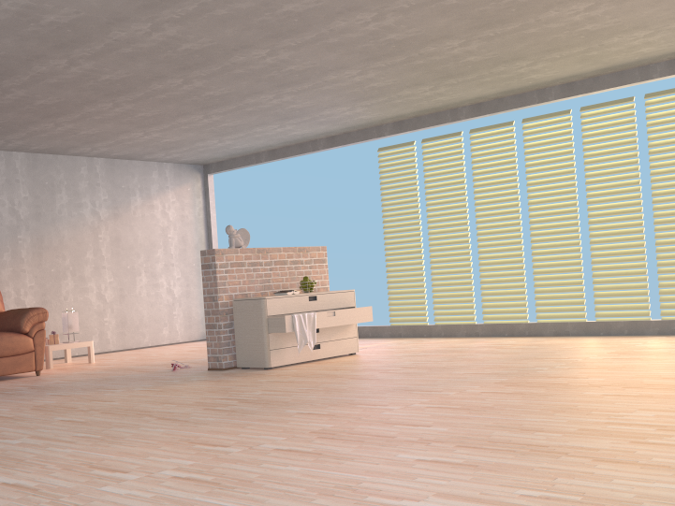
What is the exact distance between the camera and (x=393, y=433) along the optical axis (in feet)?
12.2

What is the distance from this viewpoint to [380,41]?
6.24 m

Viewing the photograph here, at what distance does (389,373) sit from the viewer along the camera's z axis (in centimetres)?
606

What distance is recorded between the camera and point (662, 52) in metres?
7.10

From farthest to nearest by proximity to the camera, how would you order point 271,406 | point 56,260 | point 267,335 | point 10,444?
point 56,260 > point 267,335 > point 271,406 > point 10,444

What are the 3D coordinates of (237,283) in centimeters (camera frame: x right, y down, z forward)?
(-88, 27, 737)

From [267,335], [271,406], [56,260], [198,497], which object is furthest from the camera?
[56,260]

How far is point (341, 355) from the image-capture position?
7.77m

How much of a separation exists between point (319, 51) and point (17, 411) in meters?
3.37

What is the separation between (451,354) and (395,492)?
4.54 meters

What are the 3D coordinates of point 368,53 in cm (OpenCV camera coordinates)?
(24, -157, 655)

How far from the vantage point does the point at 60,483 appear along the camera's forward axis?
324 centimetres

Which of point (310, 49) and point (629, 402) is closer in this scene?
point (629, 402)

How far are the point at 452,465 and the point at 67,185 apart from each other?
27.3ft

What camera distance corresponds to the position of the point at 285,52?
6.38 meters

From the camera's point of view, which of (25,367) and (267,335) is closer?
(267,335)

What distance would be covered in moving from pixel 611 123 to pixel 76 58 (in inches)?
189

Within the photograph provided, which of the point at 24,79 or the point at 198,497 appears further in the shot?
the point at 24,79

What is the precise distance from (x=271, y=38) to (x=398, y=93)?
2275 mm

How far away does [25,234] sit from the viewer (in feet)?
32.3

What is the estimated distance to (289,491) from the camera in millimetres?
2827

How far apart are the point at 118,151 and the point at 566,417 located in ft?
25.3

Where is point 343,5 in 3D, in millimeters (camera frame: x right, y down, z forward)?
(37, -1591, 5363)
